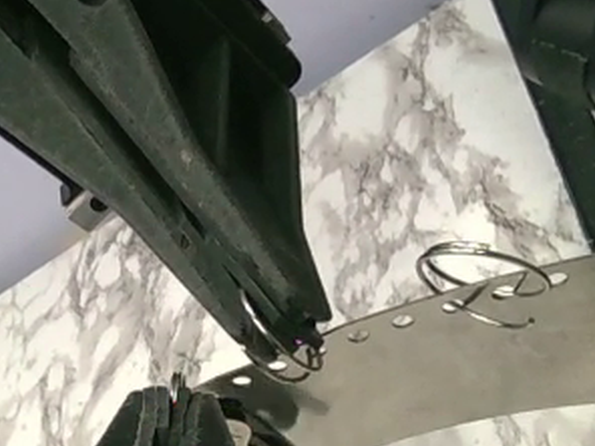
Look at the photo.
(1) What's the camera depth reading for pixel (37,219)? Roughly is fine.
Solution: Approximately 889 mm.
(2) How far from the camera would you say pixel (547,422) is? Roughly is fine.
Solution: Depth: 433 mm.
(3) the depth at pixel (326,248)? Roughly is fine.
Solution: 621 mm from the camera.
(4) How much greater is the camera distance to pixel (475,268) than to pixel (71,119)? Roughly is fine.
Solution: Approximately 369 mm.
